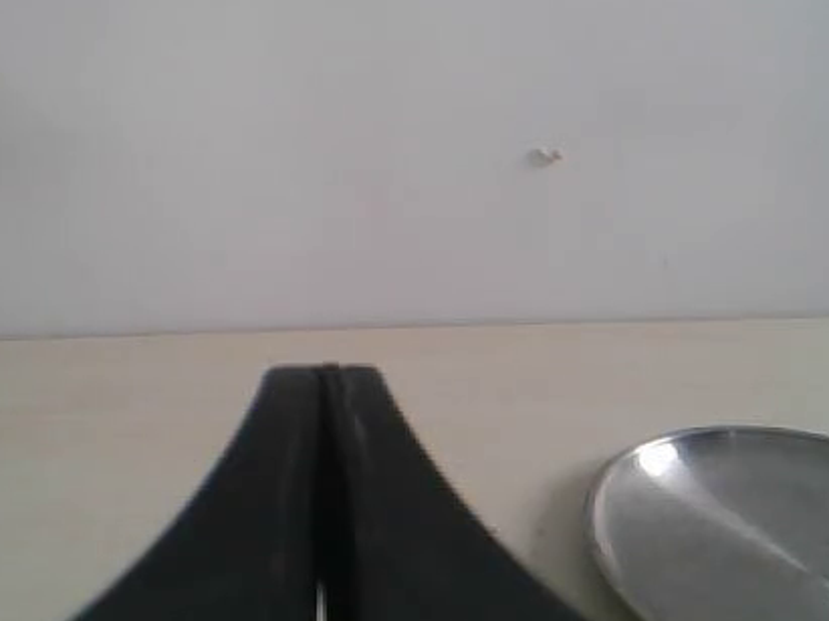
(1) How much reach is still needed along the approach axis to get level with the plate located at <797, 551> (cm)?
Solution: 26.7
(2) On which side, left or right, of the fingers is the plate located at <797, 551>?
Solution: right
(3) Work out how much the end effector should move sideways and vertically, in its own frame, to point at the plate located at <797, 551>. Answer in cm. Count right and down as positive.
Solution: [21.6, 25.1]
